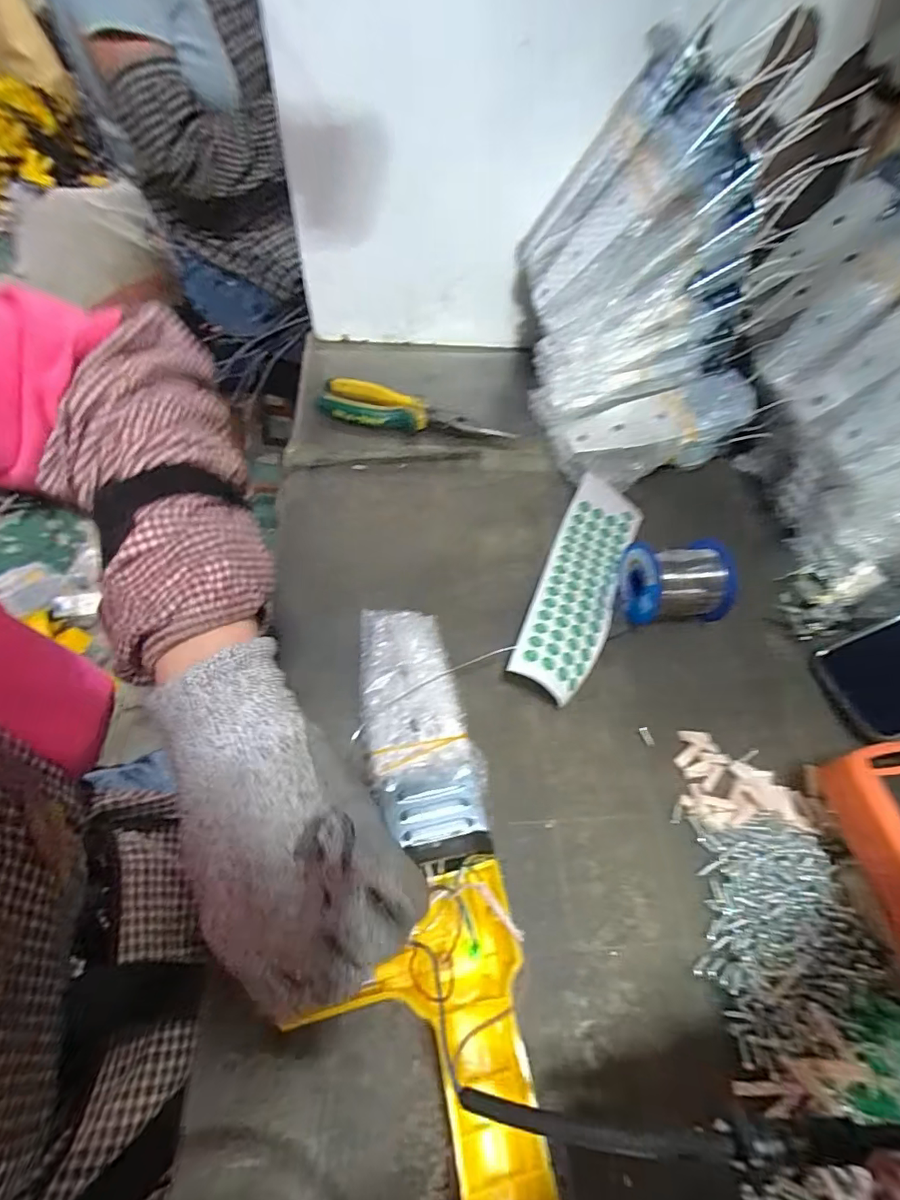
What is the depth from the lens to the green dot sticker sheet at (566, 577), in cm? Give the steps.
Opposite edges: (617, 490), (543, 688)
Real span across the line of sight ≈ 17.0 cm
Span in pixels = √((617 − 543)² + (688 − 490)²) = 211 px
Focal length ≈ 510 px
Distance from the camera = focal length × real span ÷ span in pixels = 510 × 17.0 ÷ 211 = 41.1 cm
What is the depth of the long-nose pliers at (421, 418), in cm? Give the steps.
Opposite edges: (318, 398), (515, 438)
Real span across the line of sight ≈ 20.7 cm
Span in pixels = √((515 − 318)² + (438 − 398)²) = 201 px
Distance from the camera = focal length × real span ÷ span in pixels = 510 × 20.7 ÷ 201 = 52.5 cm
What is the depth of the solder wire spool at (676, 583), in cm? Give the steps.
Opposite edges: (617, 585), (737, 584)
Real span across the line of sight ≈ 9.4 cm
Span in pixels = √((737 − 617)² + (585 − 584)²) = 120 px
Distance from the camera = focal length × real span ÷ span in pixels = 510 × 9.4 ÷ 120 = 40.0 cm
